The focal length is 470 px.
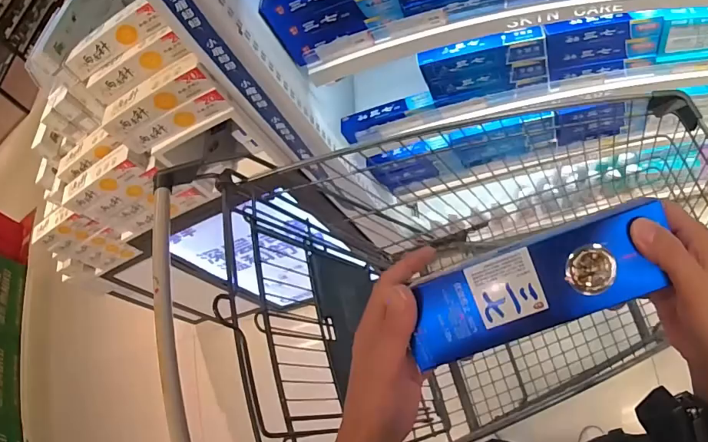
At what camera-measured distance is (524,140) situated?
1035 mm

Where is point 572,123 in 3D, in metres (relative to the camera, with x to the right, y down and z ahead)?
(0.470, -0.232, 0.962)

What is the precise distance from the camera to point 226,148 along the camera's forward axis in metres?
0.90

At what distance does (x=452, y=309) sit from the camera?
290mm

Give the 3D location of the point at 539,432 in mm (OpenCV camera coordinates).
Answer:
(501, 598, 1161)

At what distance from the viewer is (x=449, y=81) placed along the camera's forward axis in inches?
33.35

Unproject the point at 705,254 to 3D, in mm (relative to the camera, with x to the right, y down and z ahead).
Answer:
(219, 15, 237)

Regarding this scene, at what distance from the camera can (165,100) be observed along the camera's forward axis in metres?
0.69

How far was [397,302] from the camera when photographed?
0.30m

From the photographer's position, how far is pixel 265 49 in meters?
0.69

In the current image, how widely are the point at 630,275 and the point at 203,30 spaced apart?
58.9cm

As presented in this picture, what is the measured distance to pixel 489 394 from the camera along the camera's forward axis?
32.64 inches

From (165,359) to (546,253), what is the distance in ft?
1.54

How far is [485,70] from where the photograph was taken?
81.8 centimetres
